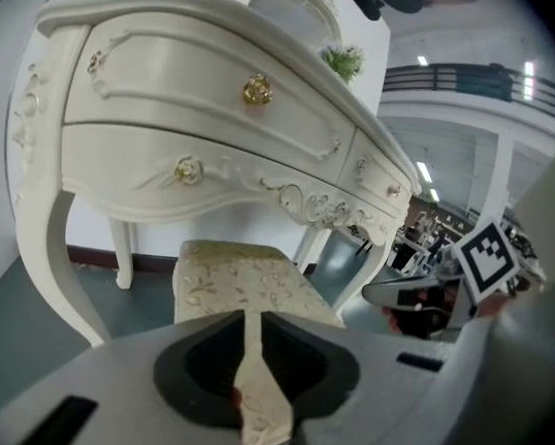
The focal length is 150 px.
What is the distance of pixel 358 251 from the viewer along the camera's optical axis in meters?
2.055

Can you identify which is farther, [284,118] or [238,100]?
[284,118]

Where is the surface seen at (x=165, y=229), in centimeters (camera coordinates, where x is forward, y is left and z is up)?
(55.8, 46.9, -2.4)

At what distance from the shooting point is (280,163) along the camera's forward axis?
0.670ft

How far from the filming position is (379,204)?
37.8 centimetres

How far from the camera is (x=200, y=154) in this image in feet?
0.453

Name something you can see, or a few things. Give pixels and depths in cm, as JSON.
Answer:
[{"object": "seat", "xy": [237, 279], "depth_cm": 22.9}]

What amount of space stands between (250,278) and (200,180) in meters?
0.170

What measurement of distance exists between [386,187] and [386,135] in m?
0.132

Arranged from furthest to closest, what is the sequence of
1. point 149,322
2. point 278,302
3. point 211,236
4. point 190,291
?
point 211,236 > point 149,322 > point 278,302 > point 190,291

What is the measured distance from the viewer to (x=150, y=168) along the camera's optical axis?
114mm

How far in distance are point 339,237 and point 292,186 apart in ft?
8.138

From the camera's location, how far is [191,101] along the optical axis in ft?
0.371

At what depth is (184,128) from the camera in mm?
120

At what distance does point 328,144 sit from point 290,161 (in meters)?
0.081

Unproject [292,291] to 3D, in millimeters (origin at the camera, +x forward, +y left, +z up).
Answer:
(249, -27, -116)

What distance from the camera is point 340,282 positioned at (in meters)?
1.201

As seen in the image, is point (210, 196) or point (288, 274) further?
point (288, 274)
